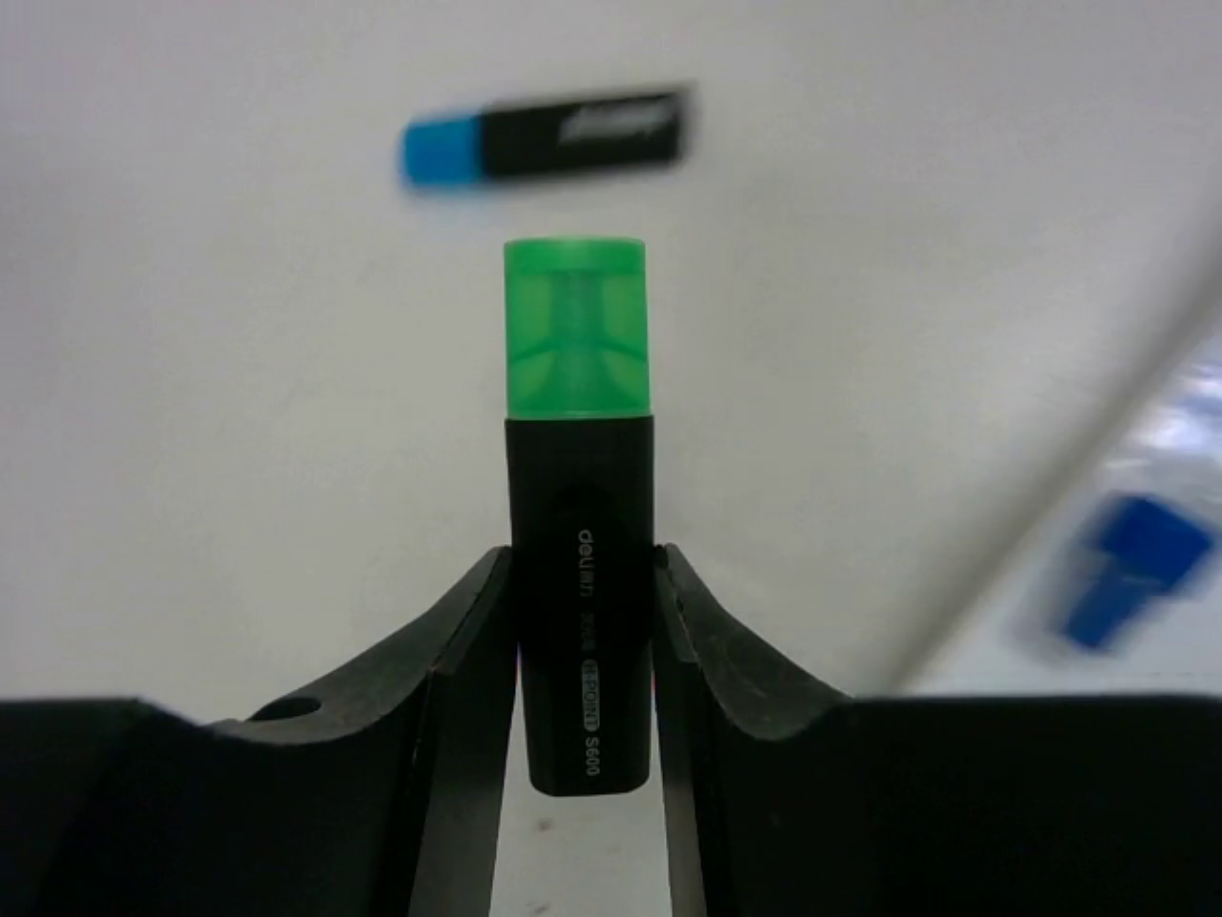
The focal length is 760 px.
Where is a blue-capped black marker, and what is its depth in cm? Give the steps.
Position in the image: (604, 132)
Endpoints: (542, 104), (549, 175)
Apparent span = √((549 - 542)² + (175 - 104)²) = 71 px
Physical span ≈ 2.2 cm
Distance from the camera = focal length · physical span / apparent span = 760 · 2.2 / 71 = 23.5 cm
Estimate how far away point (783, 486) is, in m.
0.219
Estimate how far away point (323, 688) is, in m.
0.081
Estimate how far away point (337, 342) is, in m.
0.282
